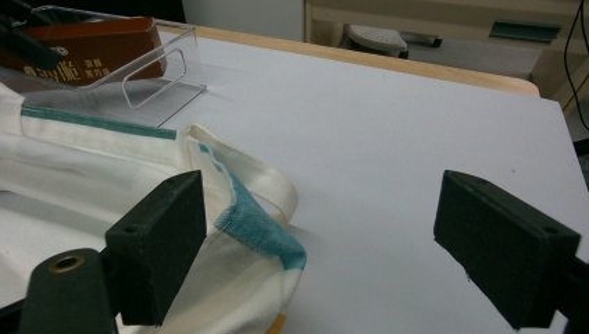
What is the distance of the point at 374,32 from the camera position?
5.790 feet

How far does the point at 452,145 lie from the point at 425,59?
5.449 ft

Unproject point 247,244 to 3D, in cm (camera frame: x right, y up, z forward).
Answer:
(-1.9, -3.2, 12.7)

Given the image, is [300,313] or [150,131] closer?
[300,313]

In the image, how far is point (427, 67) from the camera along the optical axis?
45.9cm

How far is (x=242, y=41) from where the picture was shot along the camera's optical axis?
0.558 metres

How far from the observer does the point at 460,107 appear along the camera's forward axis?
345 millimetres

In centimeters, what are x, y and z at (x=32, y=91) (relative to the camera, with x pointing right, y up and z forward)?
(-23.8, 6.9, 27.3)

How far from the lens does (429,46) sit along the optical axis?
1.848 metres

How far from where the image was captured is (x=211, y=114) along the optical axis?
13.64 inches

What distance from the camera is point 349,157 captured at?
0.944 feet

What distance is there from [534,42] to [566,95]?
0.246m

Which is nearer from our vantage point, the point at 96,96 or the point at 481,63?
the point at 96,96

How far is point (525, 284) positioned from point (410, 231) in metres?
0.162

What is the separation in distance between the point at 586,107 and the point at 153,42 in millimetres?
1563

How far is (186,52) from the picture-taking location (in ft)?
1.086

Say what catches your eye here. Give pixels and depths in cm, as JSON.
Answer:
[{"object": "brown box", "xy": [85, 52], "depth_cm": 33.1}]

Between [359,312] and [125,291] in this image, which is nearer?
[125,291]
